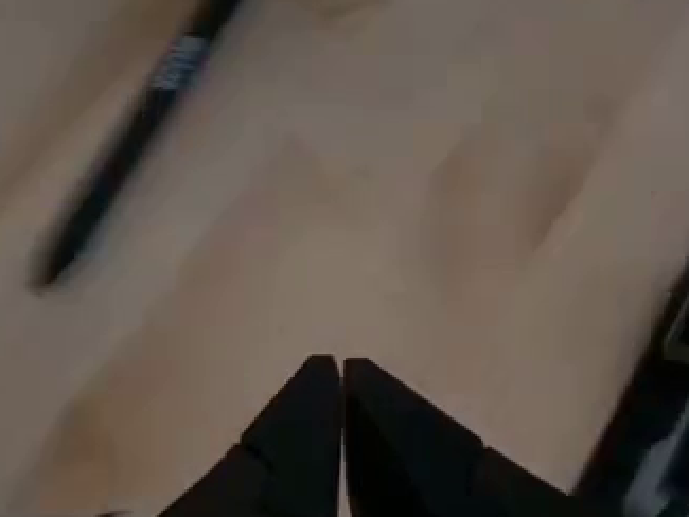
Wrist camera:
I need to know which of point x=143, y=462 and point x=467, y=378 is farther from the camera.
point x=467, y=378
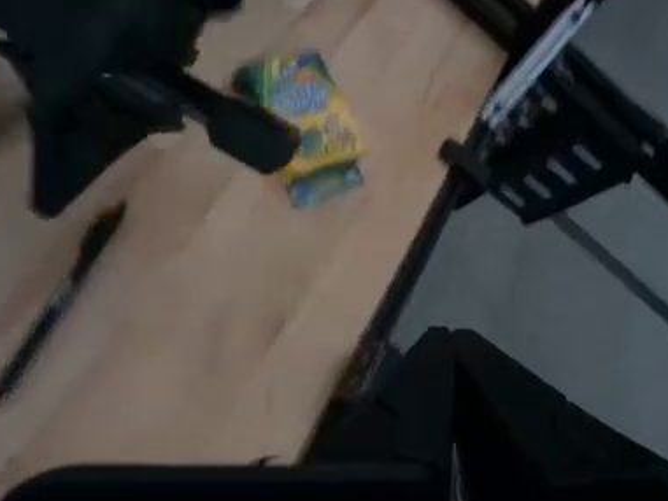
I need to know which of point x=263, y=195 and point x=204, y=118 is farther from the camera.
point x=263, y=195
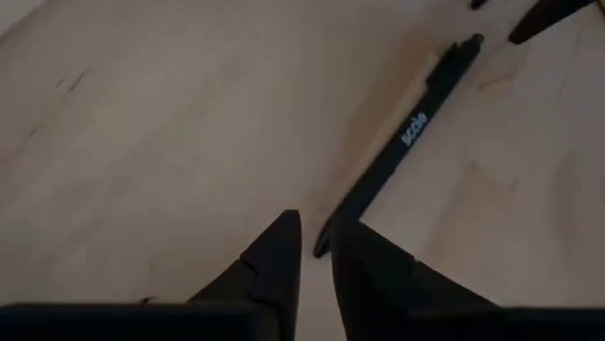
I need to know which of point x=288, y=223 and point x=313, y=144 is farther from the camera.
point x=313, y=144
